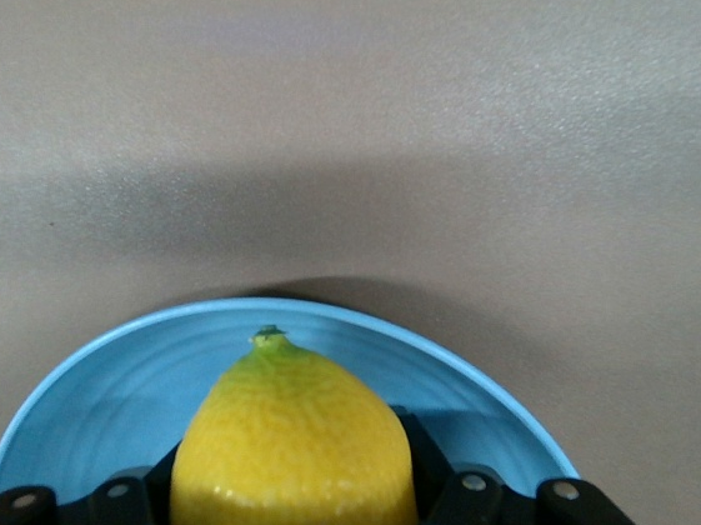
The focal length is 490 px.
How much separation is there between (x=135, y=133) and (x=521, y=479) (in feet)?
0.533

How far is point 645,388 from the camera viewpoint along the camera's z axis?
15.2cm

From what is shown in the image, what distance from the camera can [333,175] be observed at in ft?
0.494

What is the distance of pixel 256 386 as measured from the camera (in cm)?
12.0

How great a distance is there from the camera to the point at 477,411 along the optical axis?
14.7 cm

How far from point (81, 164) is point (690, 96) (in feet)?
0.616

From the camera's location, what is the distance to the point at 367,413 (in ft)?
0.390

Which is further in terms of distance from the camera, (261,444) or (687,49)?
(687,49)

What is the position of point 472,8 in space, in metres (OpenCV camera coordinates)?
(0.035, -0.073, 0.137)

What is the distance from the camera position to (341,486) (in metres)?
0.101

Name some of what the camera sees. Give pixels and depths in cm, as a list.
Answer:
- lemon (290, 451): 10.4 cm

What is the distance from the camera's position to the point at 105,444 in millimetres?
166

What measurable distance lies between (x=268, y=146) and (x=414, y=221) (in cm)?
5.2

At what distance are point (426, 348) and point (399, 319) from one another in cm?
3.1

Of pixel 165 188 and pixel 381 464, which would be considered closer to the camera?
pixel 381 464

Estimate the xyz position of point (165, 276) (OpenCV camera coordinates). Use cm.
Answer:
(-6.3, 0.5, 16.4)

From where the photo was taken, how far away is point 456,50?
0.139 meters

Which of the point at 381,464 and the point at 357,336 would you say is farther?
the point at 357,336
